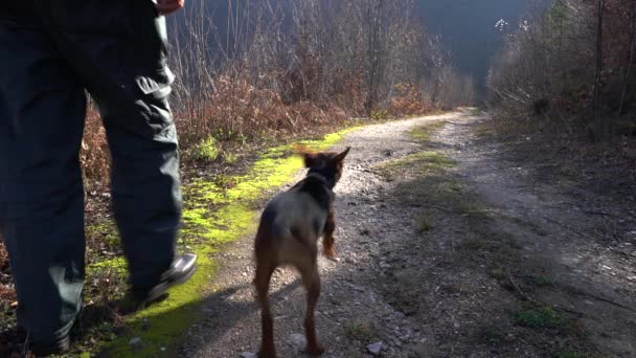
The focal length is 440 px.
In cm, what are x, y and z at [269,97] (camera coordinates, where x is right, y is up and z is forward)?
(-94, 156, 841)

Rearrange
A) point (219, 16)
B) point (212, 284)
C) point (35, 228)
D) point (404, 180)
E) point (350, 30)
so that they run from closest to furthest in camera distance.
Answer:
point (35, 228)
point (212, 284)
point (404, 180)
point (219, 16)
point (350, 30)

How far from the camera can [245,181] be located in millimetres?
4656

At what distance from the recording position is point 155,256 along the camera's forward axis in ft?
6.98

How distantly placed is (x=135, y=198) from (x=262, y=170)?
3.11 meters

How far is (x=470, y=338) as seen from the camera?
2264 millimetres

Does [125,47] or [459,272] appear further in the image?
[459,272]

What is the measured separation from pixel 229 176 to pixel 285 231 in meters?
2.87

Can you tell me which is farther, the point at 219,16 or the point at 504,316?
the point at 219,16

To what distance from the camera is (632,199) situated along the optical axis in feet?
15.6

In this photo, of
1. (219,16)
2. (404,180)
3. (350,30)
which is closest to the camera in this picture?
(404,180)

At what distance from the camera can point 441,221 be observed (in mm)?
3750

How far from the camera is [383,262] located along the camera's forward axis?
10.1 ft

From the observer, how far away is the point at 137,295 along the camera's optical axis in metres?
2.21

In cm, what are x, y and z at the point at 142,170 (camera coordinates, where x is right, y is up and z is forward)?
(-84, 4, 209)

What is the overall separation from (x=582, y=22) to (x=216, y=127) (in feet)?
28.6

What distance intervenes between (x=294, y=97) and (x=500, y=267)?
8.66m

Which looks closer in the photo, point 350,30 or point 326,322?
point 326,322

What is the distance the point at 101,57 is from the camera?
1.87 meters

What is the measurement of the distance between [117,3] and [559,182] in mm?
5381

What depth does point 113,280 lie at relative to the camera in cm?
238

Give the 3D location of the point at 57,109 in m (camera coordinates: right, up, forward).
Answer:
(-1.12, 0.30, 1.86)

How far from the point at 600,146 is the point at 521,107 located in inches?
302
